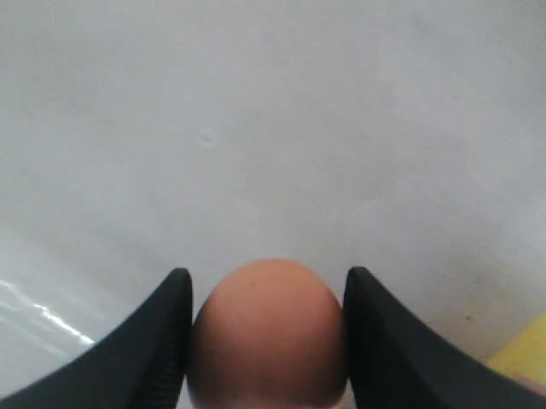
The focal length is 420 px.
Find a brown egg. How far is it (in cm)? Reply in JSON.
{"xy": [268, 344], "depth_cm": 8.8}
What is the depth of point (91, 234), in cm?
19.3
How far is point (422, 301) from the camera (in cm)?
17.0
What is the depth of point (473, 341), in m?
0.171
